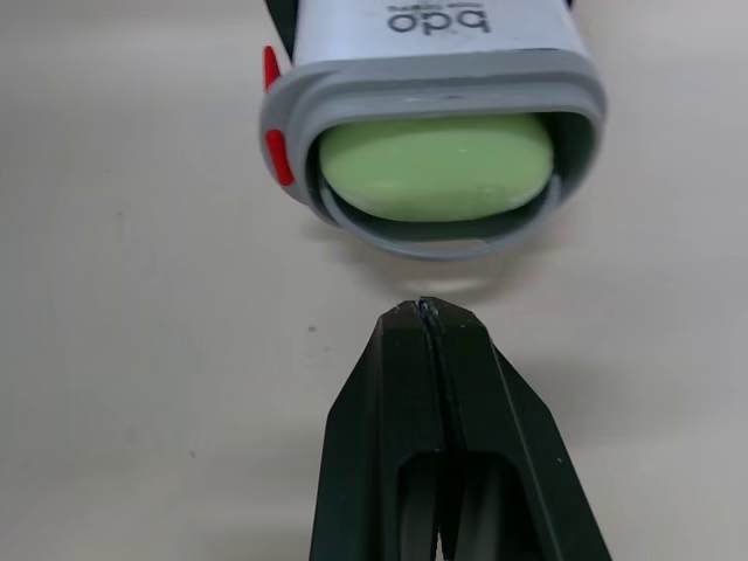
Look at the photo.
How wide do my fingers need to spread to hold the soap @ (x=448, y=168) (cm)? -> Best guess: 2.0 centimeters.
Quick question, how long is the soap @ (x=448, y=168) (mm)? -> I'd say 47 millimeters.
